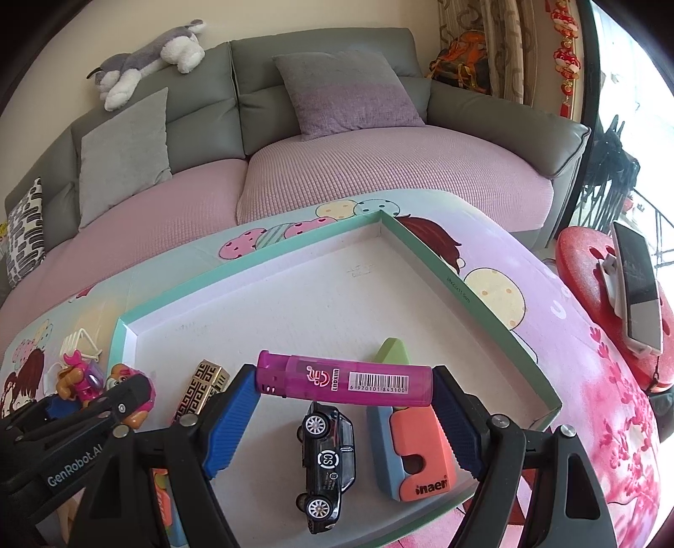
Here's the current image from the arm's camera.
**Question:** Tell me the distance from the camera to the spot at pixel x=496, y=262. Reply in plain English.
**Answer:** The spot at pixel x=496, y=262 lies at roughly 8.7 inches from the camera.

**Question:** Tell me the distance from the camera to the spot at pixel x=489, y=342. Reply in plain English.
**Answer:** The spot at pixel x=489, y=342 lies at roughly 6.3 inches from the camera.

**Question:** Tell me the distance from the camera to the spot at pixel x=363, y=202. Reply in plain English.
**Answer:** The spot at pixel x=363, y=202 lies at roughly 12.8 inches from the camera.

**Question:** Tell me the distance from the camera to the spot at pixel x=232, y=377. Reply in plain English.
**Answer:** The spot at pixel x=232, y=377 lies at roughly 6.8 inches from the camera.

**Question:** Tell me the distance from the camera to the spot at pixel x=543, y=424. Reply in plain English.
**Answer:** The spot at pixel x=543, y=424 lies at roughly 4.1 inches from the camera.

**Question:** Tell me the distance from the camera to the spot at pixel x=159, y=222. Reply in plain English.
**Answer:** The spot at pixel x=159, y=222 lies at roughly 15.6 inches from the camera.

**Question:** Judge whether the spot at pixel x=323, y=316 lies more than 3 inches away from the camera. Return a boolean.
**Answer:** True

